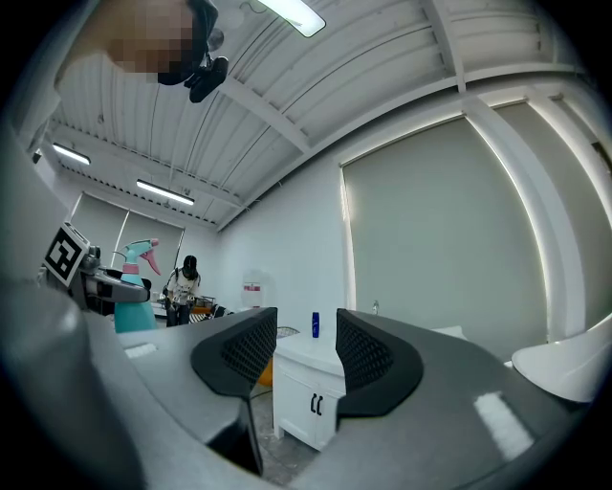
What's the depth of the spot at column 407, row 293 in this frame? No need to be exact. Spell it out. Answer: Three feet.
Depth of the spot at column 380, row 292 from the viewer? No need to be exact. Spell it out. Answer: Three feet.
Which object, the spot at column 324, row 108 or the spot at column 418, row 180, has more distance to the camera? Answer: The spot at column 324, row 108.
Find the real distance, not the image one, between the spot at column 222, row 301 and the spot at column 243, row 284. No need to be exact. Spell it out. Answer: Six feet.
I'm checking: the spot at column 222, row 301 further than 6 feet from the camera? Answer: Yep.
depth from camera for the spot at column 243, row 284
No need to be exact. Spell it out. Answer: Five feet.
